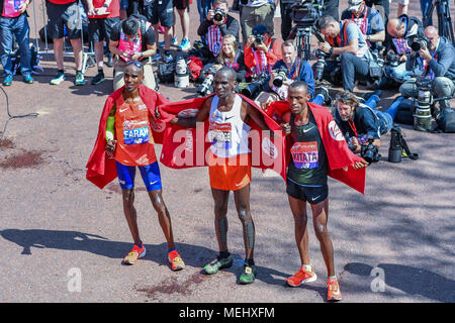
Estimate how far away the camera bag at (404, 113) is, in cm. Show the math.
Edge pixels: (406, 98), (406, 124)
Actual size: about 39.0 cm
Size in the image = 124 - 98 = 26 px
Focal length: about 700 px
Depth = focal length * actual size / size in the image = 700 * 39.0 / 26 = 1050.0 cm
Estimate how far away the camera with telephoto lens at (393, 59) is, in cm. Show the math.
Edge pixels: (385, 62), (399, 62)
Actual size: about 23.5 cm
Size in the image = 399 - 385 = 14 px
Depth = focal length * actual size / size in the image = 700 * 23.5 / 14 = 1175.0 cm
